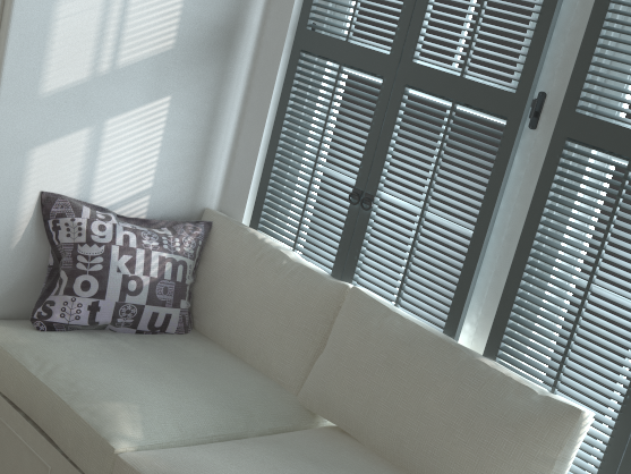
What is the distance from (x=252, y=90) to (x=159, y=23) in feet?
1.28

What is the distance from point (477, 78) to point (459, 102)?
0.10 meters

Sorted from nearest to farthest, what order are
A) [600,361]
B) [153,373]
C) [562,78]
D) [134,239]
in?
[600,361] → [562,78] → [153,373] → [134,239]

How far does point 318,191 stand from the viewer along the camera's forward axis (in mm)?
2895

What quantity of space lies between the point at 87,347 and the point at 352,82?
40.1 inches

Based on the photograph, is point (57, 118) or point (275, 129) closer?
point (57, 118)

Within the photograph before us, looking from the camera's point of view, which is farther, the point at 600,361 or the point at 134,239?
the point at 134,239

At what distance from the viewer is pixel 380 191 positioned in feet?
8.94

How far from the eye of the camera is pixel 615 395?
2.19m

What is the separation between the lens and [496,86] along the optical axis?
2.53 m

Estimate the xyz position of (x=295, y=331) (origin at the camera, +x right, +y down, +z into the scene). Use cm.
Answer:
(-6, 26, 276)

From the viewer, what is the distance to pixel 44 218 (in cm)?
281

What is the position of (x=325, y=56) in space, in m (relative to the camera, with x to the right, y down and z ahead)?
(0.03, -0.51, 2.88)

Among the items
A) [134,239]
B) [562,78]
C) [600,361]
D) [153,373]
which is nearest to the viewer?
[600,361]

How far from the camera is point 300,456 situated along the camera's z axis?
7.80 feet

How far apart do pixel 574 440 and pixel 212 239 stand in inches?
52.6

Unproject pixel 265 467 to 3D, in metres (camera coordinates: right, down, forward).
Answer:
(-0.11, 0.52, 2.27)

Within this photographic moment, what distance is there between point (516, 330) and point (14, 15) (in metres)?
1.47

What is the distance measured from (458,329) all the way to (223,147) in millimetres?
1051

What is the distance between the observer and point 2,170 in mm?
2710

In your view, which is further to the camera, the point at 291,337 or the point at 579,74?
the point at 291,337

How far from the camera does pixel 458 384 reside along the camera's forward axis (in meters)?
2.36

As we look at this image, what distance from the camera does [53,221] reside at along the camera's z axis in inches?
111
